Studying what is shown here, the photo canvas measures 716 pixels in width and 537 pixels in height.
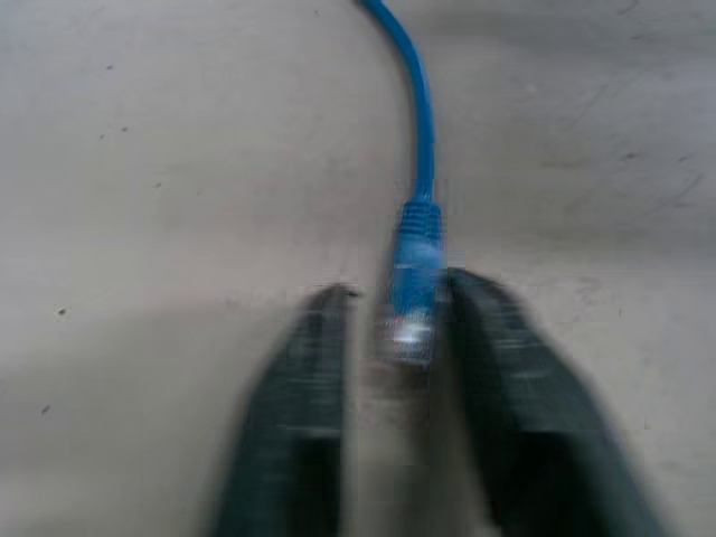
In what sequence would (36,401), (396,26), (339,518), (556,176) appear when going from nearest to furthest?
(339,518) < (36,401) < (556,176) < (396,26)

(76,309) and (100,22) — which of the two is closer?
(76,309)

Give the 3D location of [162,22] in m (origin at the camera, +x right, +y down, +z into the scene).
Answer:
(-0.074, -0.093, 0.164)

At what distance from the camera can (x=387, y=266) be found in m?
0.109

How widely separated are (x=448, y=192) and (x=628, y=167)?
52 mm

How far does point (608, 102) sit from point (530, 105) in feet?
0.079

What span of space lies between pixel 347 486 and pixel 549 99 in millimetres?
122

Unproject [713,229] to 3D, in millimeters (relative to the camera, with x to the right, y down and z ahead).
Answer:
(89, -10, 110)

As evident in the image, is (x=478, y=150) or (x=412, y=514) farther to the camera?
(x=478, y=150)

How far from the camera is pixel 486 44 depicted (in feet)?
0.481

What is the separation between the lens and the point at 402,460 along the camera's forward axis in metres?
0.086

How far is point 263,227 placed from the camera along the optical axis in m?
0.118

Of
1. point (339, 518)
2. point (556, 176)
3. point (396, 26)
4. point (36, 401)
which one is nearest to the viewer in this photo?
point (339, 518)

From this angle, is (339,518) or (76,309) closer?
(339,518)

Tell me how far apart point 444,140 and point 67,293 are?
10.9cm

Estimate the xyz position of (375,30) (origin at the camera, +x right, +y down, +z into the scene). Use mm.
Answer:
(6, -85, 155)

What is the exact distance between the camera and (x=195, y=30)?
16.1 centimetres

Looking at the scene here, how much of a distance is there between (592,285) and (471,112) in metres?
0.062

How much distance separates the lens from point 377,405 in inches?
3.61

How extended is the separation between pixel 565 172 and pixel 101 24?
6.87 inches

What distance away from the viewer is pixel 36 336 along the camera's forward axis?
105 millimetres

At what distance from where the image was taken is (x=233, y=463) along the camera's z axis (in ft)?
0.196

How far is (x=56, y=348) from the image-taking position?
0.103 m
